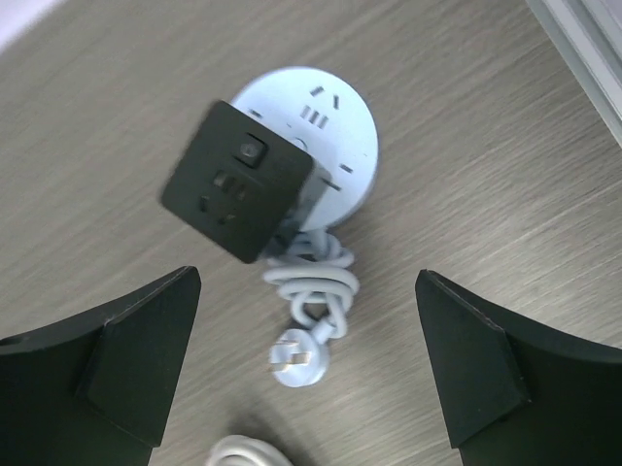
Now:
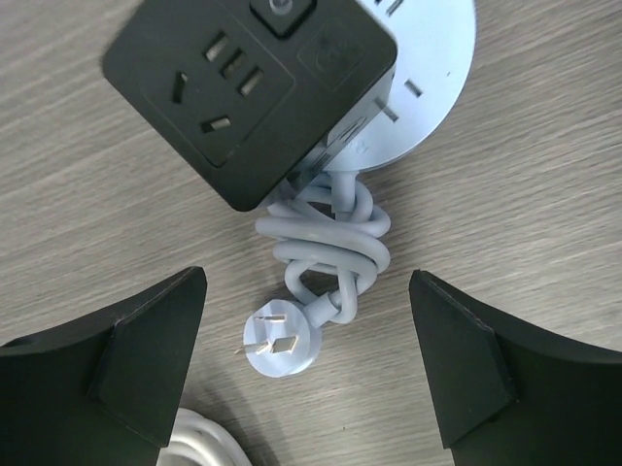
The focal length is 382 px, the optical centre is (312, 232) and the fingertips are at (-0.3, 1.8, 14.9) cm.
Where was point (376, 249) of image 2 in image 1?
[347, 276]
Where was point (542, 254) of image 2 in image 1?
[472, 257]
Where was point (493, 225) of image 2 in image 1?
[431, 244]
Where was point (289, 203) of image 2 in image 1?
[282, 257]
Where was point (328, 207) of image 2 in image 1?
[311, 255]
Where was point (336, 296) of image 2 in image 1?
[330, 318]
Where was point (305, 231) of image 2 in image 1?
[296, 272]
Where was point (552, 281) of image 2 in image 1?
[485, 274]
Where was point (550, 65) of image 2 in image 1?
[438, 131]
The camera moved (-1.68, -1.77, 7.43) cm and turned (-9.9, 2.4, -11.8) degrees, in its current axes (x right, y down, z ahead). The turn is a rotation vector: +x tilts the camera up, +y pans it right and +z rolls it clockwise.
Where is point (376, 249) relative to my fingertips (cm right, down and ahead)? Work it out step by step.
Match in image 1: (347, 276)
Lens distortion: small
Corrected for the turn = (347, 276) rotated by (9.9, -2.4, 11.8) degrees = (328, 215)
Disparity in x = 328 − 376 = -48 px
Pixels from centre = 328 − 312 = 16 px
Depth = (focal length × move right − pixels from centre × move ahead) ÷ disparity = (382 × (-1.68) − 16 × 7.43) ÷ (-48) = (-641.76 − 118.88) ÷ (-48) = -760.64 ÷ (-48) = 15.8 cm
Right of the camera = (x − centre x) × depth ÷ focal length = (376 − 312) × 15.8 ÷ 382 = 2.6 cm
Down from the camera = (y − centre y) × depth ÷ focal length = (249 − 232) × 15.8 ÷ 382 = 0.7 cm
From the fingertips = (right, down, depth) − fingertips = (2.6, 0.7, 15.8) − (-0.3, 1.8, 14.9) = (2.9, -1.1, 0.9) cm
Between the fingers? maybe
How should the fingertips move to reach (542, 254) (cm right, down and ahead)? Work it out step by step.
Match in image 1: (472, 257)
Lens distortion: small
Corrected for the turn = (472, 257) rotated by (9.9, -2.4, 11.8) degrees = (451, 221)
Disparity in x = 451 − 542 = -91 px
Pixels from centre = 451 − 312 = 139 px
Depth = (focal length × move right − pixels from centre × move ahead) ÷ disparity = (382 × (-1.68) − 139 × 7.43) ÷ (-91) = (-641.76 − 1032.77) ÷ (-91) = -1674.53 ÷ (-91) = 18.4 cm
Right of the camera = (x − centre x) × depth ÷ focal length = (542 − 312) × 18.4 ÷ 382 = 11.1 cm
Down from the camera = (y − centre y) × depth ÷ focal length = (254 − 232) × 18.4 ÷ 382 = 1.1 cm
From the fingertips = (right, down, depth) − fingertips = (11.1, 1.1, 18.4) − (-0.3, 1.8, 14.9) = (11.4, -0.7, 3.5) cm
Between the fingers? no
